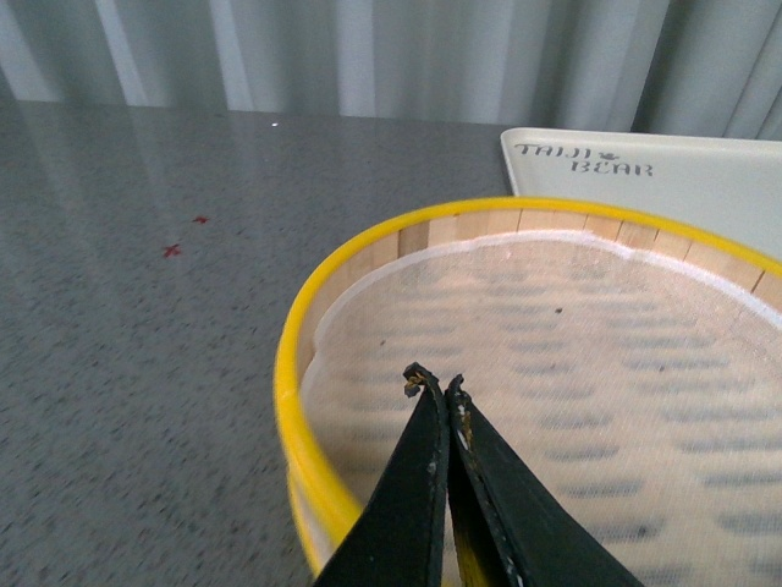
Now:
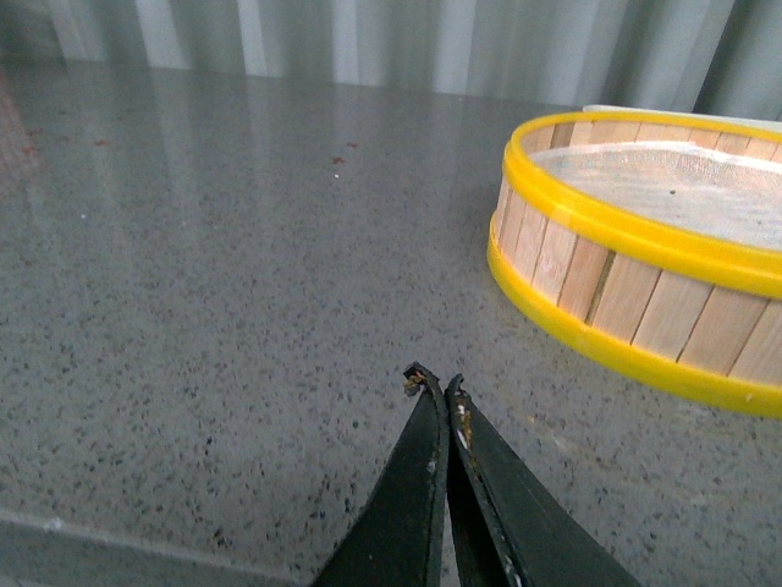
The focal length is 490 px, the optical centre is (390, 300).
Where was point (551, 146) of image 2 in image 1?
[399, 254]
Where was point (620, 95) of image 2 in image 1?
[554, 108]
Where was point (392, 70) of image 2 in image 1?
[293, 90]
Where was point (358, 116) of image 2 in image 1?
[235, 161]
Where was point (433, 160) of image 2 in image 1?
[296, 235]
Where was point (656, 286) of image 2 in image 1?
out of view
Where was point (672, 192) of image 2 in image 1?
[558, 310]
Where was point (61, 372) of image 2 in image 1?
out of view
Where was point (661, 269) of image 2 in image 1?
out of view
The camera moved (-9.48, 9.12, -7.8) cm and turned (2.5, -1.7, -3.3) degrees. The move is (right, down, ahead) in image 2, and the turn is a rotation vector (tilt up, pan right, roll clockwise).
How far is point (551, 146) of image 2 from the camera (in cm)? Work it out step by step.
In image 1: (399, 254)
Lens distortion: small
With the camera's turn undone = (399, 254) rotated by (-2.5, 1.7, 3.3) degrees = (416, 276)
Parallax in x = 416 − 551 = -135 px
Pixels from centre = 416 − 390 = 26 px
Depth = (focal length × move right − pixels from centre × move ahead) ÷ parallax = (490 × (-9.48) − 26 × (-7.8)) ÷ (-135) = (-4645.2 − (-202.8)) ÷ (-135) = -4442.4 ÷ (-135) = 32.9 cm
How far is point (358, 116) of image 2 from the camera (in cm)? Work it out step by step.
In image 1: (235, 161)
Lens distortion: small
With the camera's turn undone = (235, 161) rotated by (-2.5, 1.7, 3.3) degrees = (260, 177)
Parallax in x = 260 − 358 = -98 px
Pixels from centre = 260 − 390 = -130 px
Depth = (focal length × move right − pixels from centre × move ahead) ÷ parallax = (490 × (-9.48) − (-130) × (-7.8)) ÷ (-98) = (-4645.2 − 1014) ÷ (-98) = -5659.2 ÷ (-98) = 57.7 cm
